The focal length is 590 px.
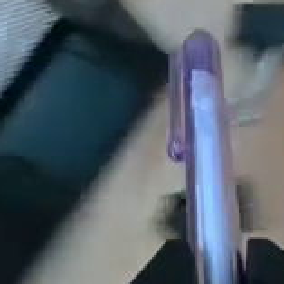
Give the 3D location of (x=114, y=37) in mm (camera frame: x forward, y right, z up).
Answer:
(316, -14, 56)

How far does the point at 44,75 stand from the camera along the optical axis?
33.9 cm

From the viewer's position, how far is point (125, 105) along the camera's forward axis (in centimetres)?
28.3

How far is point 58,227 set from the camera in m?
0.270

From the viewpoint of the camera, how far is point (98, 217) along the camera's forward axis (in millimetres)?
265

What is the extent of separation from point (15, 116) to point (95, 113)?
61 mm

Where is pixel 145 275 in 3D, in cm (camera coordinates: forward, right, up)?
(8.8, 0.1, -2.0)

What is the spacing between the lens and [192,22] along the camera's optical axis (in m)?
0.301

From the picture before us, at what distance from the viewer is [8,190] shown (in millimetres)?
296

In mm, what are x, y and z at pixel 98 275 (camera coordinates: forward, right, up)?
(249, -18, -57)

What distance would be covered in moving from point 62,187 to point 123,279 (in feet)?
0.192

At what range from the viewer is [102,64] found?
31.5 centimetres

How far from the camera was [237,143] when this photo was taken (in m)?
0.245

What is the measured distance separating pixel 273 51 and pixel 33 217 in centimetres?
13.2

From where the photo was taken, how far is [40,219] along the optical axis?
0.887 feet
